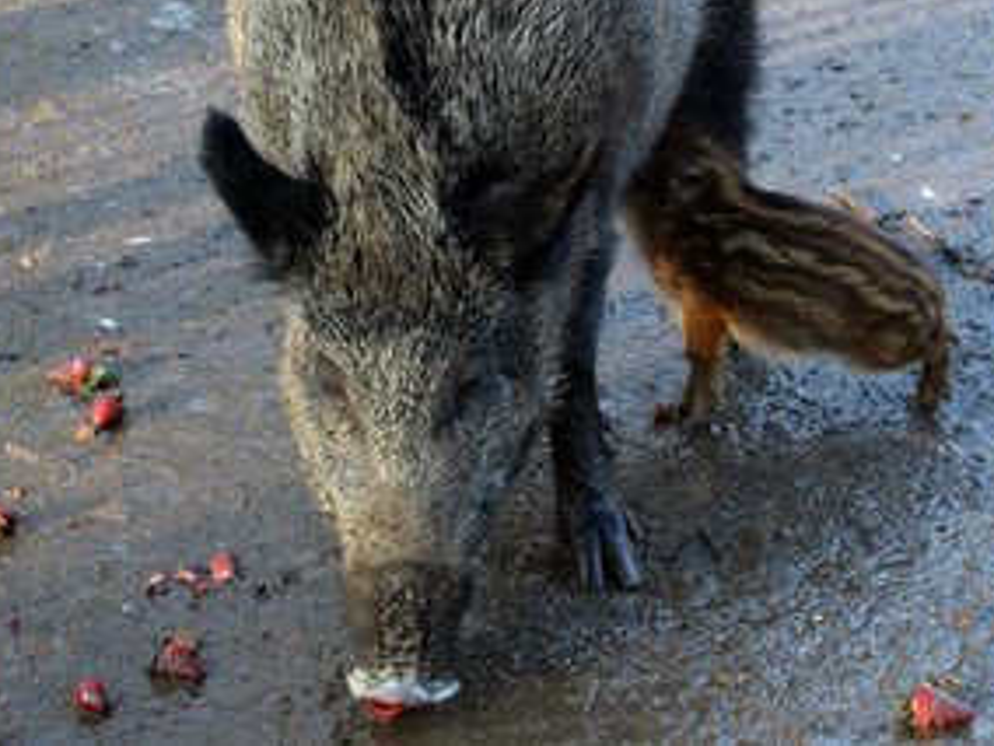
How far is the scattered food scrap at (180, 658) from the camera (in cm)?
402.1
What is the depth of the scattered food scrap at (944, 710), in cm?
380.7
